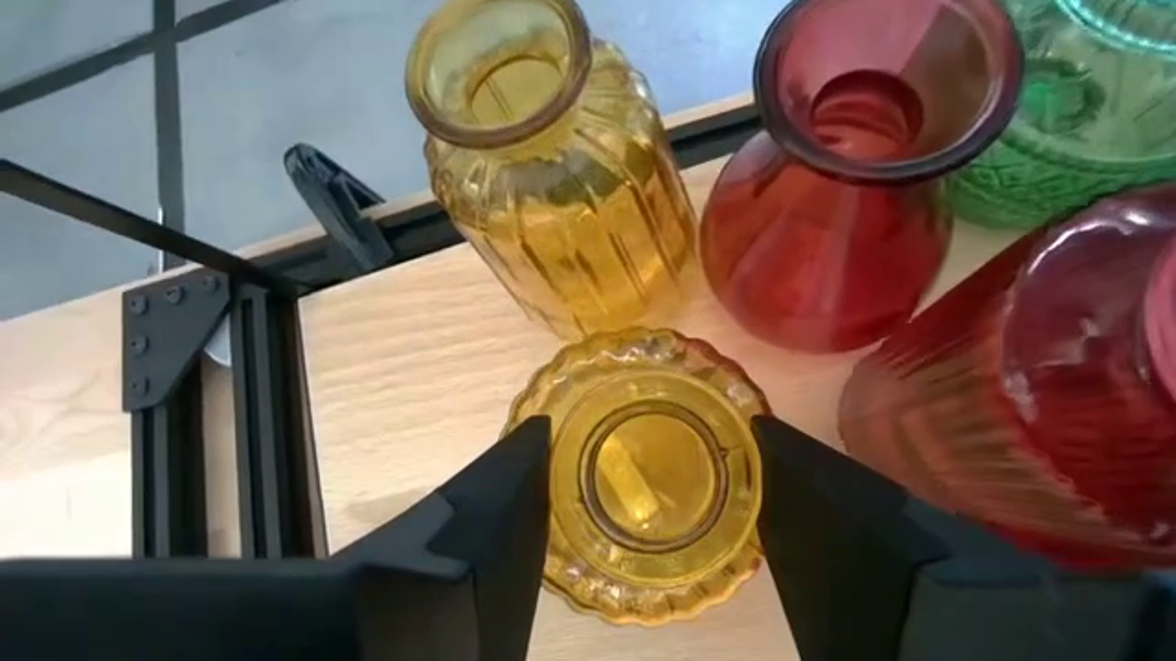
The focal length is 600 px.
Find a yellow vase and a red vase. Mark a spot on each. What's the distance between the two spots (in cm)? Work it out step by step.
Yellow vase: pixel (554, 173), depth ≈ 13.2 cm
Red vase: pixel (884, 90), depth ≈ 11.9 cm
Difference across the image ≈ 6.9 cm
Depth difference = 13.2 − 11.9 = 1.3 cm
Distance = √(difference across the image² + depth difference²) = √(6.9² + 1.3²) = 7.0 cm
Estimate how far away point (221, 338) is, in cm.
27.8
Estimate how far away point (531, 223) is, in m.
0.139
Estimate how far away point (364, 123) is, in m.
1.337
